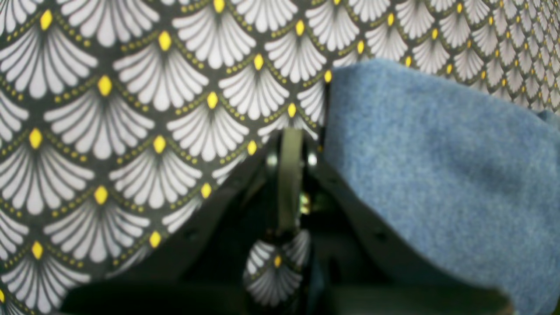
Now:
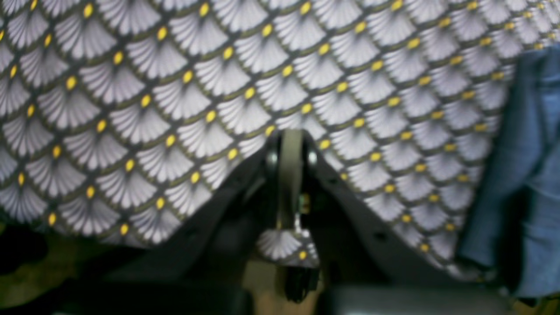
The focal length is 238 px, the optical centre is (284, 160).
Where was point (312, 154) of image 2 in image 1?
on the gripper
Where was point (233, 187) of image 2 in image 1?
on the gripper
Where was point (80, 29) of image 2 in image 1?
out of view
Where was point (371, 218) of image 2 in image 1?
on the gripper
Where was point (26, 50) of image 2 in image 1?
out of view
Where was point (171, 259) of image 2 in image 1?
on the gripper
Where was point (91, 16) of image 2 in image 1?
out of view
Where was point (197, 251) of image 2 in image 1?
on the gripper
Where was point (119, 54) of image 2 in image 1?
out of view
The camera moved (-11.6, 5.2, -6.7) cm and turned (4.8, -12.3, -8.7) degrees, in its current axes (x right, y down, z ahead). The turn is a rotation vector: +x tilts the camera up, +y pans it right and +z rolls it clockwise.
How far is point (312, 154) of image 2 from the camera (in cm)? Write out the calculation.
In image 1: it moves with the camera, so can't triangulate
Estimated depth ~ 9.9 cm
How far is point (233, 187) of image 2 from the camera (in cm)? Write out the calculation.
In image 1: it moves with the camera, so can't triangulate
Estimated depth ~ 8.3 cm
